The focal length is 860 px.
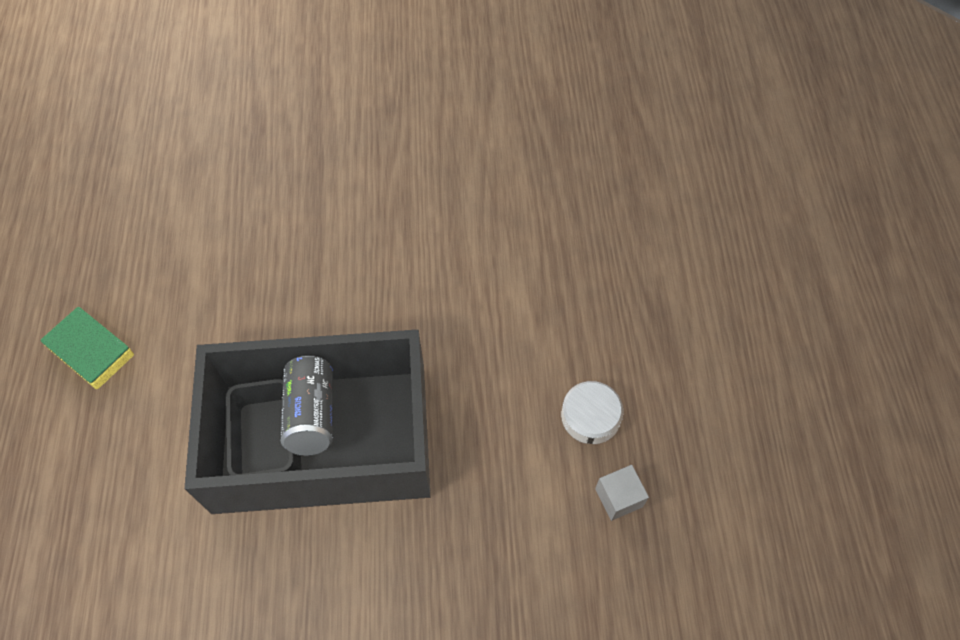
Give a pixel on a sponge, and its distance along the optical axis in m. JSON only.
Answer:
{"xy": [87, 347], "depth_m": 1.258}

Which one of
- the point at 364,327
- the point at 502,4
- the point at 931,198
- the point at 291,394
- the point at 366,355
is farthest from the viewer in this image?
the point at 502,4

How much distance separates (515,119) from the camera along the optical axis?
1491 mm

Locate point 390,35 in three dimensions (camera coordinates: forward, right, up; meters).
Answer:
(1.585, -0.166, 0.526)

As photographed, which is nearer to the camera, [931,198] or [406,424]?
[406,424]

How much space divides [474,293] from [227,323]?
380mm

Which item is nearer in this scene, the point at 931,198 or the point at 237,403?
the point at 237,403

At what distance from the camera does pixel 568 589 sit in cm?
112.2

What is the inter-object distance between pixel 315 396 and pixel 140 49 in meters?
0.852

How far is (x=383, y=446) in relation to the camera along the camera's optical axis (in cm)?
121.1

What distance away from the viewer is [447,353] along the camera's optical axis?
4.206 ft

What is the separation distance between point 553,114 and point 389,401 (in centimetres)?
59.9

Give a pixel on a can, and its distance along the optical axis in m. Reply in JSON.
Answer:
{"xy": [307, 406], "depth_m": 1.105}

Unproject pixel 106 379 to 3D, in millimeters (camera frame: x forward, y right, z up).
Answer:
(1259, -549, -87)

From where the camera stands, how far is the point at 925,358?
4.184 feet

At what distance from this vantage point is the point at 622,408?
47.45 inches

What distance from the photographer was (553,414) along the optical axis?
1236 millimetres

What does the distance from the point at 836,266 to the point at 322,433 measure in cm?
83.7

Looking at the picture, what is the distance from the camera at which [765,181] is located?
4.682 ft
